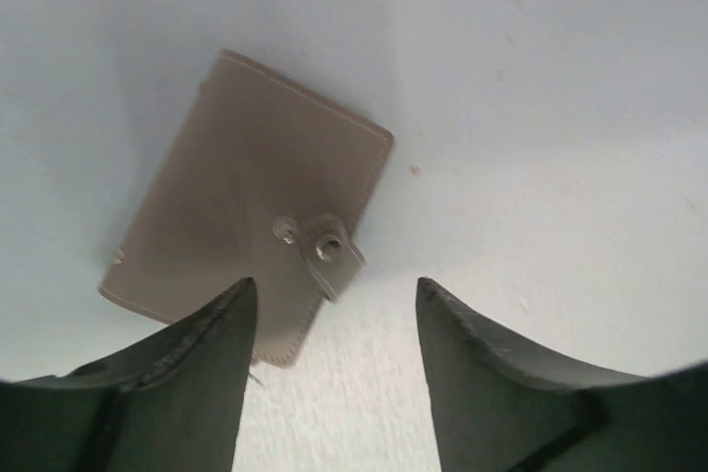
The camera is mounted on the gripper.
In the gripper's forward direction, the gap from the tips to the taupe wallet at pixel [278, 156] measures 4.4 cm.
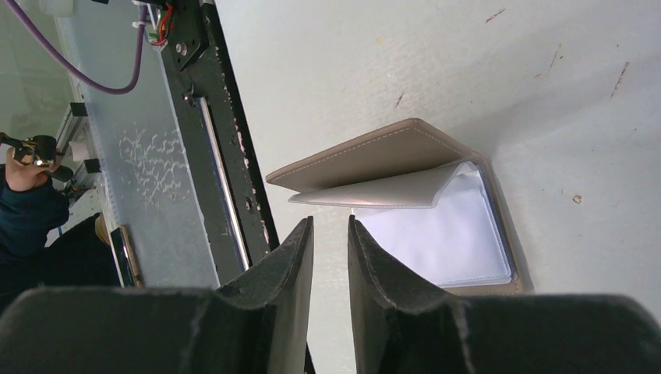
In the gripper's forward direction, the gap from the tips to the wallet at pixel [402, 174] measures 3.7 cm.
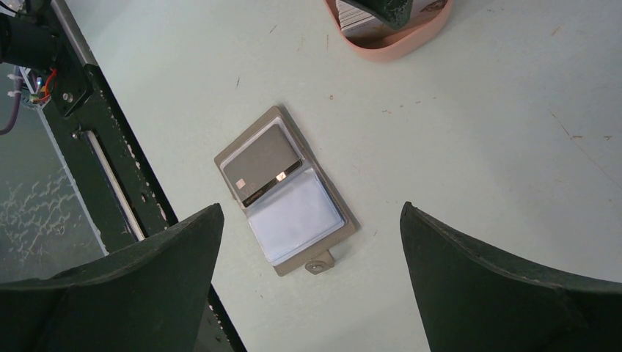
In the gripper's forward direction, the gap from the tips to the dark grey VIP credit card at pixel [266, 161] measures 14.5 cm.
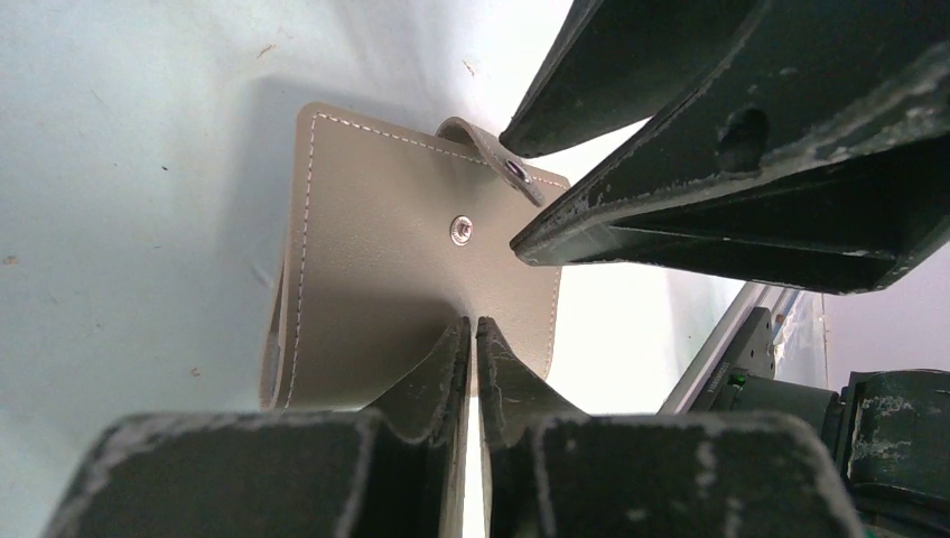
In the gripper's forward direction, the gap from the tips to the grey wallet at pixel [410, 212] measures 1.6 cm.
